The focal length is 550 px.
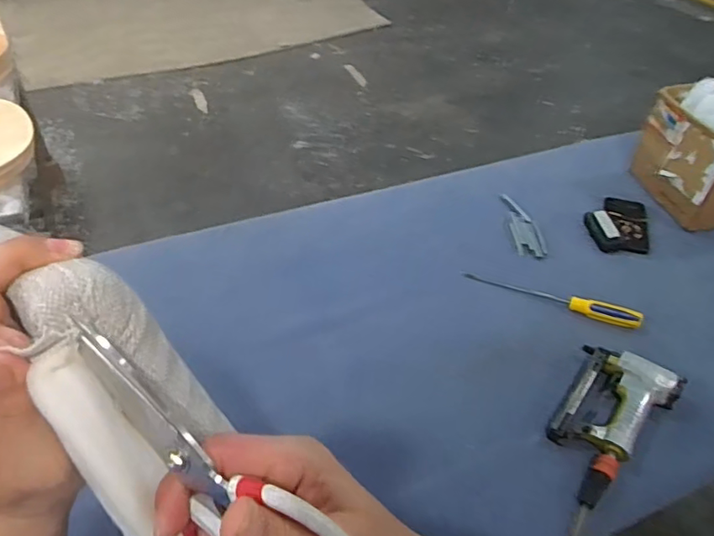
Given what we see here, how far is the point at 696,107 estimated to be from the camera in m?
1.036

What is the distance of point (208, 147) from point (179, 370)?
2497 mm

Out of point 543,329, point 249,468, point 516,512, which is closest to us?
point 249,468

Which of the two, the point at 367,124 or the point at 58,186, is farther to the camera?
the point at 367,124

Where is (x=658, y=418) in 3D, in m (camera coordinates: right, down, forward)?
(0.568, 0.285, 1.041)

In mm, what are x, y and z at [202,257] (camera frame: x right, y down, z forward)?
(-284, -19, 1015)

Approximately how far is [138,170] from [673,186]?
219.0cm

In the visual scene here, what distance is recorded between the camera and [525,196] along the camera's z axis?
1.156 m

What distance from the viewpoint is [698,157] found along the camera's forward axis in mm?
1009

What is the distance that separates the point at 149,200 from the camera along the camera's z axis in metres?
2.412

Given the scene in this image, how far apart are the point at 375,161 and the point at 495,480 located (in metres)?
1.983

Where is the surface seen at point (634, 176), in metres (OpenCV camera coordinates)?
(0.589, -0.194, 1.174)

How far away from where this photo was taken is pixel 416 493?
2.263 ft

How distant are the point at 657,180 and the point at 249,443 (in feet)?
3.599

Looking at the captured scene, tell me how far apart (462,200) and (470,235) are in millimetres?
79

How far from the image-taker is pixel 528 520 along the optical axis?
0.628 meters

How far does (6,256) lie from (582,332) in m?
0.816

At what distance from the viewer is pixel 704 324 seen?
1045mm

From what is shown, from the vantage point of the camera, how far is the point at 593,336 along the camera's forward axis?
2.825ft

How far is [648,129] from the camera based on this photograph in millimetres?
1141

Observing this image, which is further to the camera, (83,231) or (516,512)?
(83,231)

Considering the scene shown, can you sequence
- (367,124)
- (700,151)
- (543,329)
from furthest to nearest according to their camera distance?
(367,124) > (700,151) > (543,329)

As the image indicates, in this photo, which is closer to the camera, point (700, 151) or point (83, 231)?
point (700, 151)
